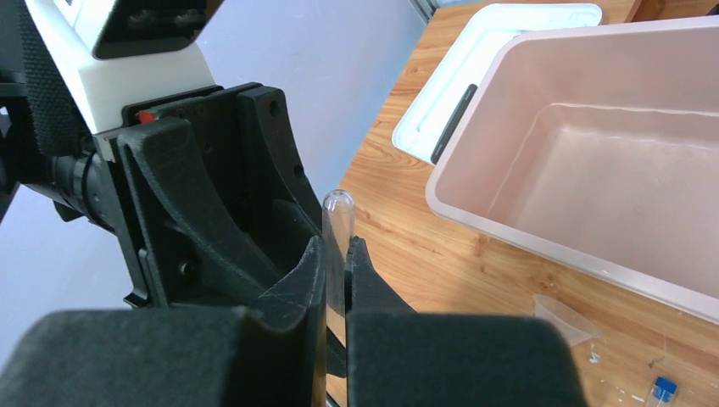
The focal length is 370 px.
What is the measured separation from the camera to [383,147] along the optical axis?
2.200 ft

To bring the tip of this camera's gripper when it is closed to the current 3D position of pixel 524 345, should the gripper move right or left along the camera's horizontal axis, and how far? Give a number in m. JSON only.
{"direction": "right", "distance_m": 0.021}

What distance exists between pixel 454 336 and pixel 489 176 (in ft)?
1.360

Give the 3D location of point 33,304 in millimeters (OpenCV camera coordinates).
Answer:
(-453, 145, 507)

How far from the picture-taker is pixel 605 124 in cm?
41.0

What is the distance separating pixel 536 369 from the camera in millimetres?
31

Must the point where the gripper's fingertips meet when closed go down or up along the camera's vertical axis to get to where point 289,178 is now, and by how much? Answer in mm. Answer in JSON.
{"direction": "up", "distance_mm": 30}

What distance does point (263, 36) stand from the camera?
23.57 inches

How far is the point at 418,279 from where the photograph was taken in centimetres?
50.7

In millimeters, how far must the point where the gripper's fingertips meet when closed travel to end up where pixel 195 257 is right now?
63

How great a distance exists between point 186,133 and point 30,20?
0.285 ft

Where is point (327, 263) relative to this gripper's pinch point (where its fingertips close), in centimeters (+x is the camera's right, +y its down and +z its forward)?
(-0.3, 0.1, -3.0)

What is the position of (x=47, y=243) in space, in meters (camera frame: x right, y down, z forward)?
(-0.426, 0.058, 0.497)

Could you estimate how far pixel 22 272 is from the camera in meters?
0.490

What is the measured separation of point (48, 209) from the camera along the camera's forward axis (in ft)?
1.604

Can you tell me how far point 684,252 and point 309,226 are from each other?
36.5 centimetres

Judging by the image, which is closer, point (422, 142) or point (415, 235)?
point (415, 235)

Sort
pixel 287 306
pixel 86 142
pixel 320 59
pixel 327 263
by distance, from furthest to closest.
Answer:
pixel 320 59 → pixel 86 142 → pixel 327 263 → pixel 287 306

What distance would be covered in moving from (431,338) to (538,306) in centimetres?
37.6

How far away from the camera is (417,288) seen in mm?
501

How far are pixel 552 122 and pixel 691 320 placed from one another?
250 mm

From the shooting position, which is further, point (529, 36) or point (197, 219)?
point (529, 36)

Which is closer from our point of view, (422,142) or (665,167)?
(665,167)

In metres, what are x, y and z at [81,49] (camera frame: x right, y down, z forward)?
(-0.098, -0.054, 0.128)

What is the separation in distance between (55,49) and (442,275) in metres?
0.445

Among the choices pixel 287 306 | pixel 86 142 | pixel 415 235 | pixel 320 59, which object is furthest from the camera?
pixel 320 59

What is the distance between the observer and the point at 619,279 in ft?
0.781
